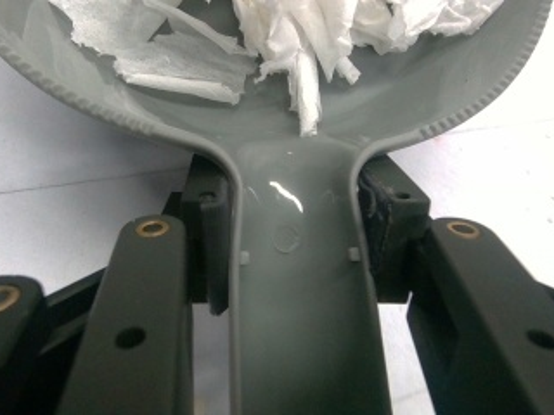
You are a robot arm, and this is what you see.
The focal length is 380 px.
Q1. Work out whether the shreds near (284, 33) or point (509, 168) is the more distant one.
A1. Point (509, 168).

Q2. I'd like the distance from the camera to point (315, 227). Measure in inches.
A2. 3.4 inches.

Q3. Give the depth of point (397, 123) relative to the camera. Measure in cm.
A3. 10.3 centimetres.

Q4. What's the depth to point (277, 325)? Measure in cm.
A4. 7.7 centimetres.

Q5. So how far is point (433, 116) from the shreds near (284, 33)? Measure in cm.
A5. 4.7 centimetres.

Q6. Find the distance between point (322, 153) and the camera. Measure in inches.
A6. 3.8 inches.

